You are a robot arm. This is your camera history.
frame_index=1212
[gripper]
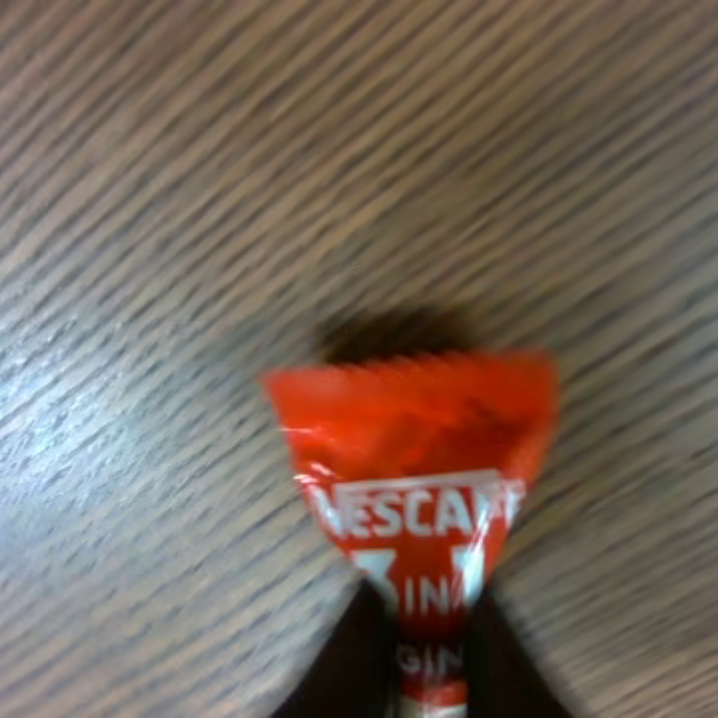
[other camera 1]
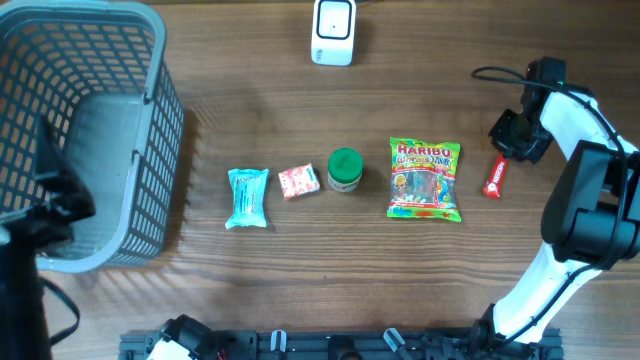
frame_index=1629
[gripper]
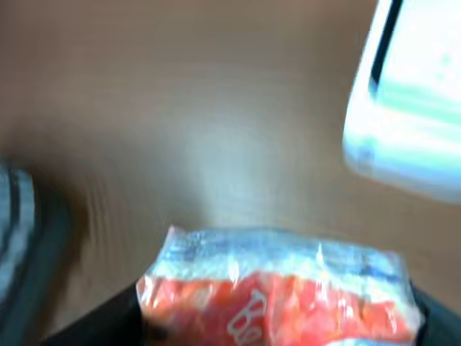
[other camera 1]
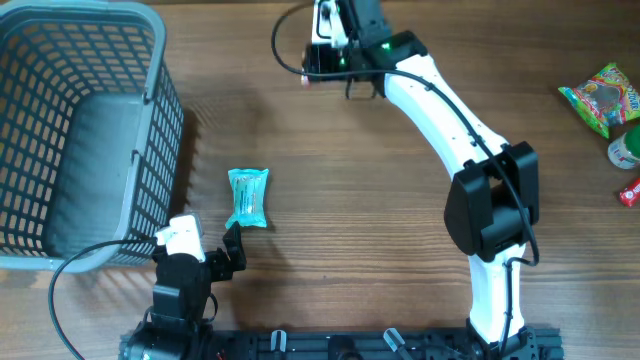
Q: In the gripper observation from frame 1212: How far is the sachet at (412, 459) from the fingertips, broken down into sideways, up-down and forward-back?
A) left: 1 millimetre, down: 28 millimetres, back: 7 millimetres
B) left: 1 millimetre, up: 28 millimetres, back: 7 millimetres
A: B) left: 1 millimetre, up: 28 millimetres, back: 7 millimetres
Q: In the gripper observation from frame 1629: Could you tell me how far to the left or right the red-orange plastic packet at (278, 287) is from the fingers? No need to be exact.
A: Right: 1 millimetre.
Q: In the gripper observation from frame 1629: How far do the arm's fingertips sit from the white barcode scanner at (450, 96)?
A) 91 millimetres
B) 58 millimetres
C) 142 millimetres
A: C) 142 millimetres
